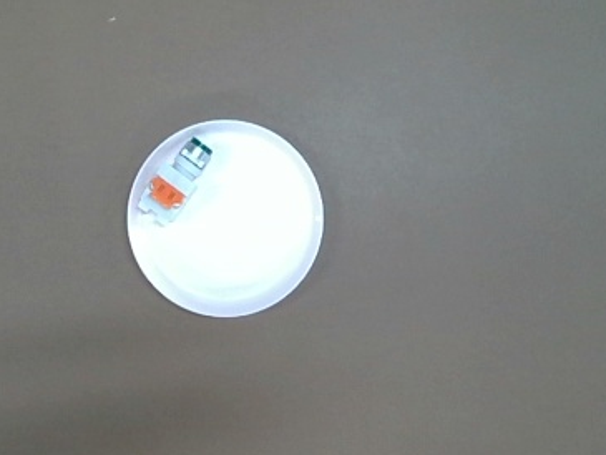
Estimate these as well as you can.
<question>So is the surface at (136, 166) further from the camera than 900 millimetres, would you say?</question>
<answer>no</answer>
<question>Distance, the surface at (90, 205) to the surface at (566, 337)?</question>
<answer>roughly 484 millimetres</answer>
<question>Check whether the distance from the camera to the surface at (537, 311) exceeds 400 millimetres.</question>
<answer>yes</answer>
